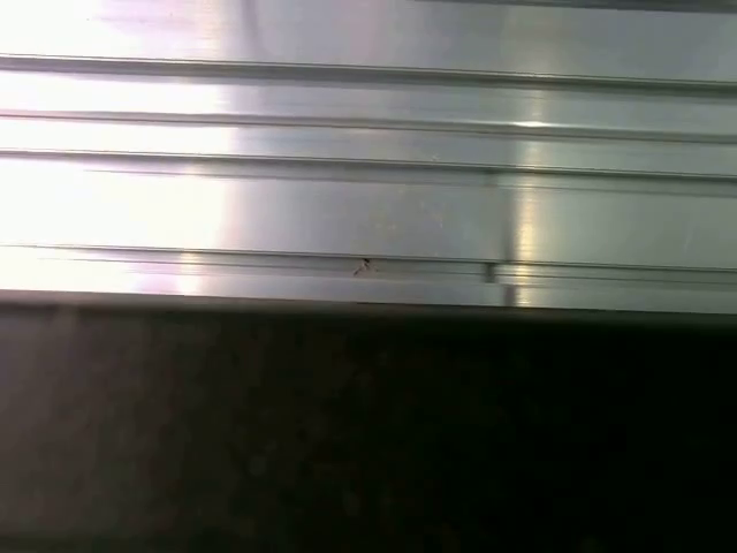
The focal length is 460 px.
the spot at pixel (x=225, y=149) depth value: 19.5 cm.
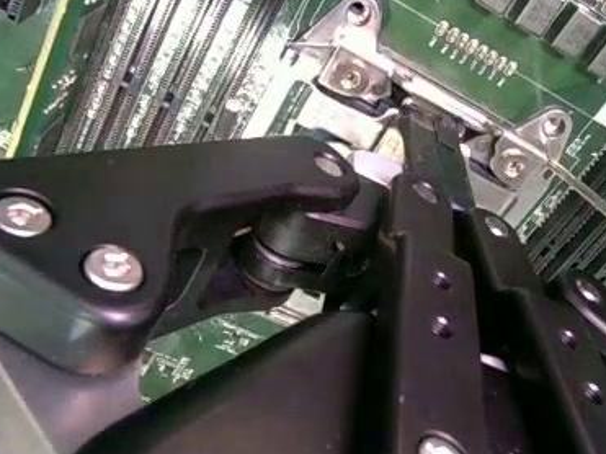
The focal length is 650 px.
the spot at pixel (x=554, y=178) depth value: 16.2 cm.
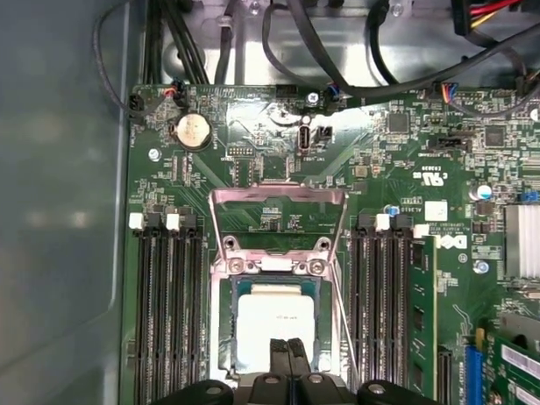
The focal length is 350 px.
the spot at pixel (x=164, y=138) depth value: 21.0 cm.
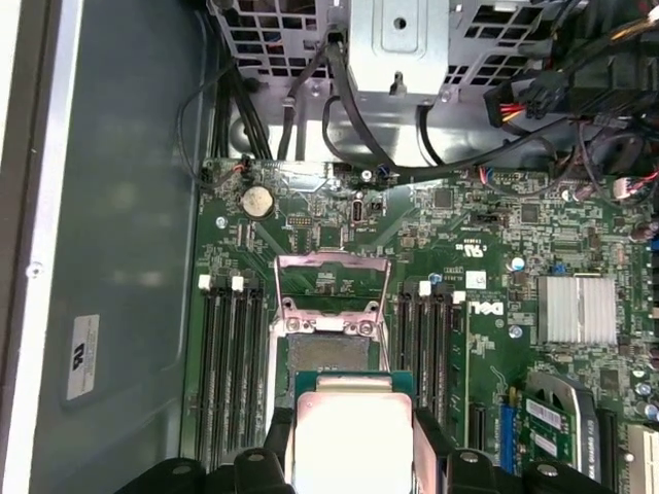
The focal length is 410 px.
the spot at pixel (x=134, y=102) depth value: 17.6 cm.
